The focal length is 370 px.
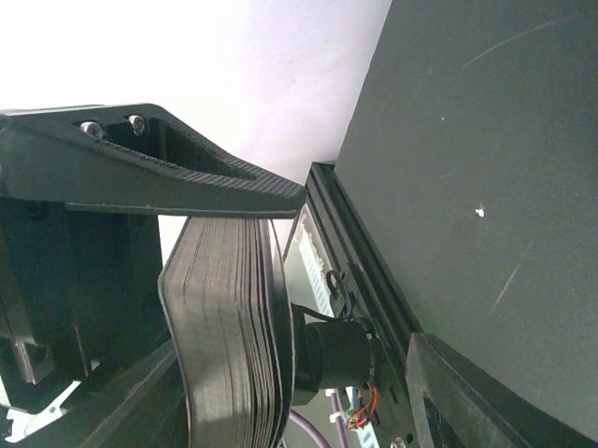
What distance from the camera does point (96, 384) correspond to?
13.0 cm

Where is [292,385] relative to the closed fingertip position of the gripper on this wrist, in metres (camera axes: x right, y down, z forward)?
(-0.003, 0.001, -0.018)

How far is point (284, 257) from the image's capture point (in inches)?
26.77

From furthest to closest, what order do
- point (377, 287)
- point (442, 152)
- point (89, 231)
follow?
point (377, 287), point (442, 152), point (89, 231)

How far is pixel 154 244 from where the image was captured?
148mm

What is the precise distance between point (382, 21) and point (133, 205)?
47.2 cm

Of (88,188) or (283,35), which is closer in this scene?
(88,188)

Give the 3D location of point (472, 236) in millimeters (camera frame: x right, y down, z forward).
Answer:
(126, 8, 259)

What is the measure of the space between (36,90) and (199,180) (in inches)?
18.50

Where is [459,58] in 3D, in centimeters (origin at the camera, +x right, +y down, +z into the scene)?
(12.8, -13.1, 28.3)

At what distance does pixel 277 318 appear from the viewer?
2.96 inches

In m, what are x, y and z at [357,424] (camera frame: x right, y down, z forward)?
(0.062, 0.200, 0.365)

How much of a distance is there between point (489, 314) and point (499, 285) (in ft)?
0.070

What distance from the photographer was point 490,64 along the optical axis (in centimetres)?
25.3

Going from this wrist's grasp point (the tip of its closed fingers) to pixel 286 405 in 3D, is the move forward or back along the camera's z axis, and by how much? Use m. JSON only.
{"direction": "back", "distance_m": 0.018}

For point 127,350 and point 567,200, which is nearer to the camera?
point 127,350

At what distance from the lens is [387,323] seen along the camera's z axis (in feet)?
1.119

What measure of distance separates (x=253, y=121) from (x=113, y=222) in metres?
0.418

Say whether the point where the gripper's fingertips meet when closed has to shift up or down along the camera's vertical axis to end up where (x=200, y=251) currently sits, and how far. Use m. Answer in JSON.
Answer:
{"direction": "up", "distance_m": 0.027}

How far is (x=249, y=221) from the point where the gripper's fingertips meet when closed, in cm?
3.8

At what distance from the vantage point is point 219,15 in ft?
1.401

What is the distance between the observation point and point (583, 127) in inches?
7.49

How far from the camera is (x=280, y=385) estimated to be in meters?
0.074

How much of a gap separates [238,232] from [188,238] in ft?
0.043

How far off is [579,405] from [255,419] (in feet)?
0.634

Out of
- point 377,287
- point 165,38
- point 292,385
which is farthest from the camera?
point 165,38

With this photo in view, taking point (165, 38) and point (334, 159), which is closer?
point (165, 38)
